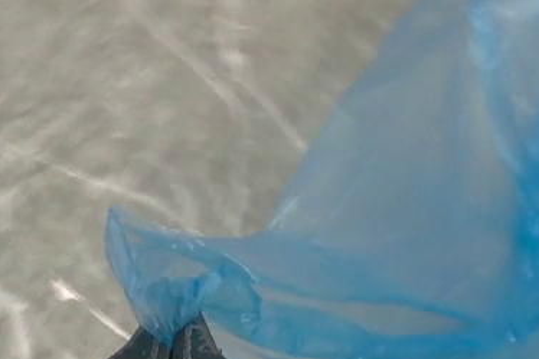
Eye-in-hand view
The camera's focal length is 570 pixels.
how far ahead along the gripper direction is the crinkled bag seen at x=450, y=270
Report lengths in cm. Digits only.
16.3

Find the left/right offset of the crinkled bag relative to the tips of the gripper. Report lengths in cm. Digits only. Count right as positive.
18.0

